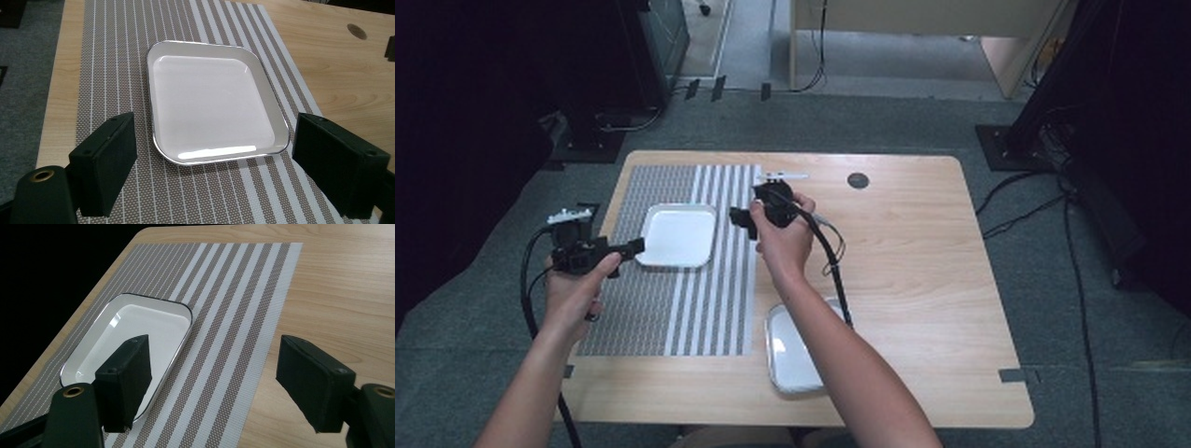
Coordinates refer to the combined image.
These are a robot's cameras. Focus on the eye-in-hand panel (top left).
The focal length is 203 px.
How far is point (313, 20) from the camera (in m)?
0.407
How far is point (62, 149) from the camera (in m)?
0.175
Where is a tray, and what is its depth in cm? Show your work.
Location: (211, 100)
Edge pixels: (151, 105), (274, 95)
Span in the image = sqrt((274 - 151)^2 + (105 - 95)^2) = 123 px
Actual span: about 14.9 cm
Distance = focal length * actual span / span in the image = 203 * 14.9 / 123 = 24.6 cm
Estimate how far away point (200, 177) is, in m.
0.195
